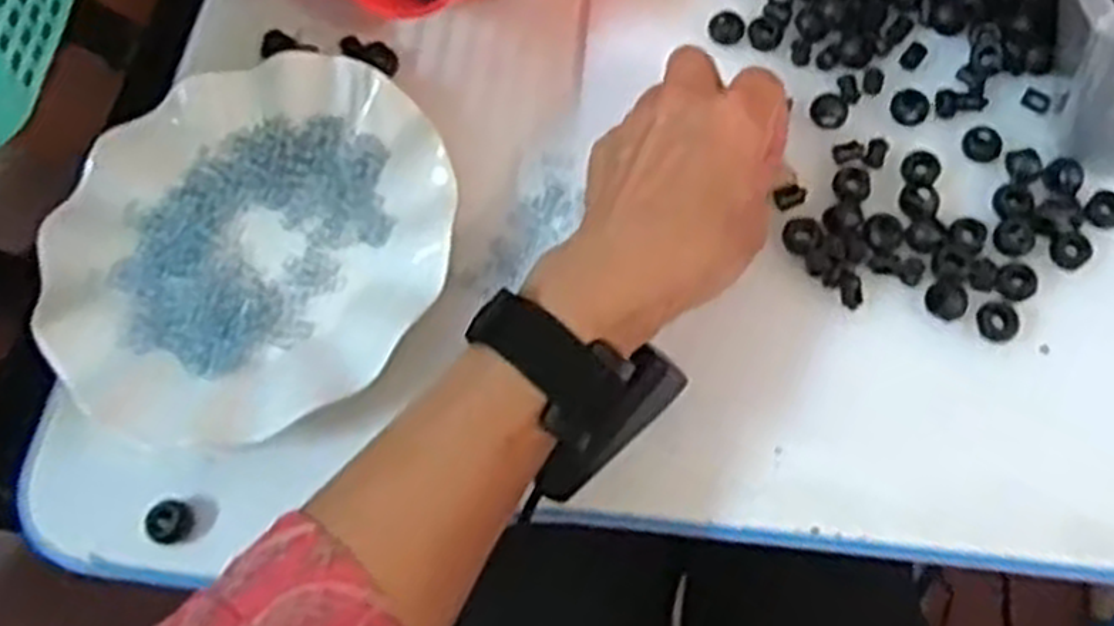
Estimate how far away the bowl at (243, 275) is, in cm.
48.8
